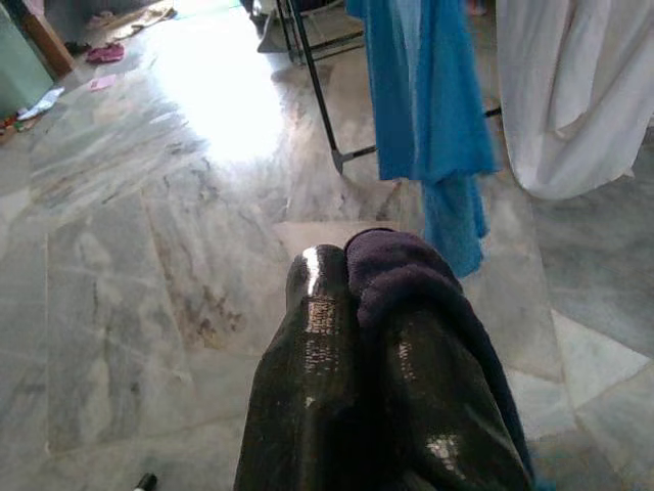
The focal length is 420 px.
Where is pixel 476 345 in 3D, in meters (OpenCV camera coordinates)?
(0.025, 0.017, 0.070)

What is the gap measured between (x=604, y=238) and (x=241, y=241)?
2.733ft

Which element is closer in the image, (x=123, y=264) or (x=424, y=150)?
(x=424, y=150)

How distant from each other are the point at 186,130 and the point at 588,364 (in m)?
1.375

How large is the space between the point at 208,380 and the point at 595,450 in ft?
2.265

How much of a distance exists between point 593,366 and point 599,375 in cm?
1.7

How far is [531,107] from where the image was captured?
79.0 cm

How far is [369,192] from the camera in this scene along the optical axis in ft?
3.570

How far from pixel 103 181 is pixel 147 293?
0.572 meters

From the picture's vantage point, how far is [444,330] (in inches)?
2.50

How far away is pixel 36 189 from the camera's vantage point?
1408 mm

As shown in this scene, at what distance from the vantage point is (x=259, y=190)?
1.179m

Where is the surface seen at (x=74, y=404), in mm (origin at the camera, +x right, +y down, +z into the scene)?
(-534, 331, 852)

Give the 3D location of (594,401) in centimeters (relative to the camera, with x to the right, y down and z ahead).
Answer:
(44.3, 26.2, 68.8)

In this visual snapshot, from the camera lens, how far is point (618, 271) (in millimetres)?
825

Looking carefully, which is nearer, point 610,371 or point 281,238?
point 610,371

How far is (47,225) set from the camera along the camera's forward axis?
126.4cm

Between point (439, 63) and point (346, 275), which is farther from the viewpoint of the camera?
point (439, 63)

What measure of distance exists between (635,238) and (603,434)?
1.409 feet

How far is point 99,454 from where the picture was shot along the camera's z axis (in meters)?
0.780

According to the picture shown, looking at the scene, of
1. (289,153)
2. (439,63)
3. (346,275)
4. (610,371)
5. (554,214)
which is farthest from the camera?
(289,153)

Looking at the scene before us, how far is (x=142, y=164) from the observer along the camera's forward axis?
1383 mm

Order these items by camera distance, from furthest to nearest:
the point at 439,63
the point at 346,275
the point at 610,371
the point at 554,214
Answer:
the point at 554,214 > the point at 610,371 > the point at 439,63 > the point at 346,275
